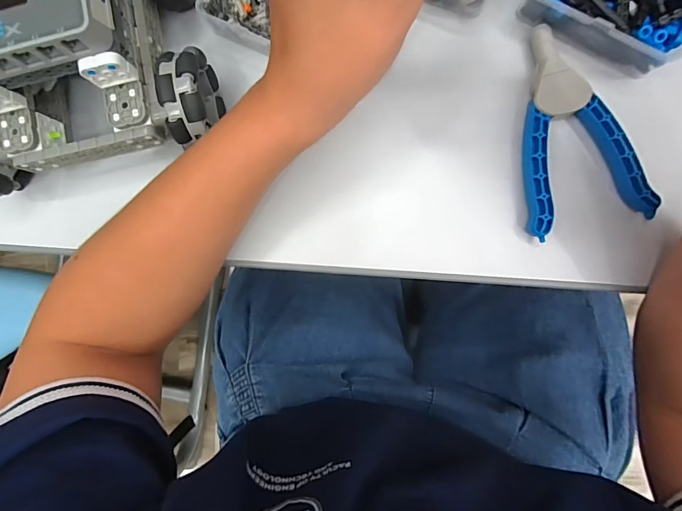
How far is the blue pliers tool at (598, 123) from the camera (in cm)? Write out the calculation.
Edge pixels: (533, 27), (651, 219)
True size parallel to the image plane ~ 14.3 cm
Apparent size = sqrt((651 - 533)**2 + (219 - 27)**2) = 225 px
Focal length ~ 400 px
Distance = focal length * true size / apparent size = 400 * 14.3 / 225 = 25.4 cm
